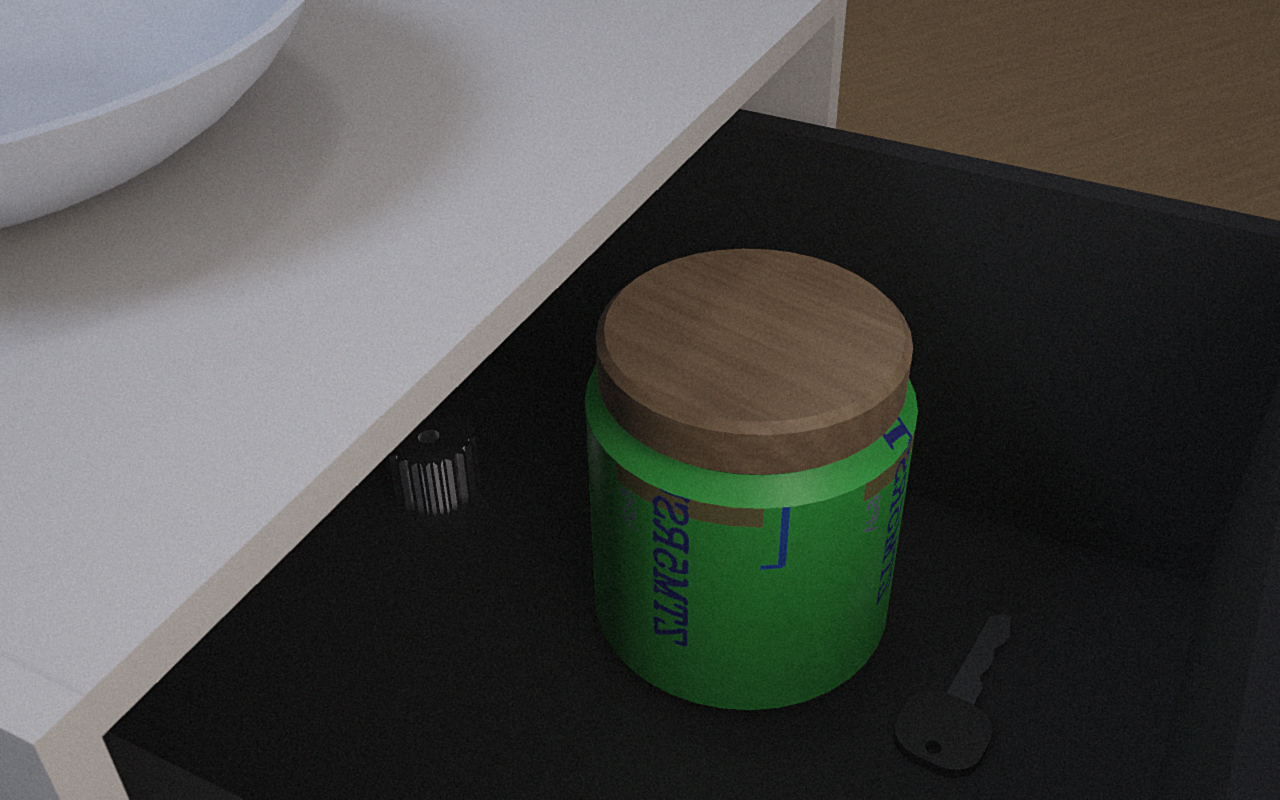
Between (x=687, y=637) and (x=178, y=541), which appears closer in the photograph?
(x=178, y=541)

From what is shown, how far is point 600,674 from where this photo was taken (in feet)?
1.109

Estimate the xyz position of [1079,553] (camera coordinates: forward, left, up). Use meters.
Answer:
(0.370, -0.126, -0.044)

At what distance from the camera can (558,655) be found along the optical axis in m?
0.343

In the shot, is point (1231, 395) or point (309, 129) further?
point (1231, 395)

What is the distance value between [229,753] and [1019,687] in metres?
0.200

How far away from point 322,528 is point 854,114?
2089 millimetres

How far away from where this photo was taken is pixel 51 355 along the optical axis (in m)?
0.205

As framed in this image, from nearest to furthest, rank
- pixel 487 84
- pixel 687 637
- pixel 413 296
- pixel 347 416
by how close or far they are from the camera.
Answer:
pixel 347 416, pixel 413 296, pixel 487 84, pixel 687 637

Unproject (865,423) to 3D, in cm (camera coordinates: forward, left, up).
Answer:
(27.8, -4.9, -0.5)

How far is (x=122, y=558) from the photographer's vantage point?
0.169m

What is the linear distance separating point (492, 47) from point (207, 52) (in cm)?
6.3

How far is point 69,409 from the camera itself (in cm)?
19.4

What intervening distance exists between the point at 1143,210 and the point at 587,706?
183mm

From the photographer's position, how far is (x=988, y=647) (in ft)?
1.114

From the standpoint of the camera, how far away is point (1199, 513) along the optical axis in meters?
0.347

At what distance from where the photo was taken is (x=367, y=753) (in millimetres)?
319

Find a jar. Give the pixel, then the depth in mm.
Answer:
(748,474), 279 mm
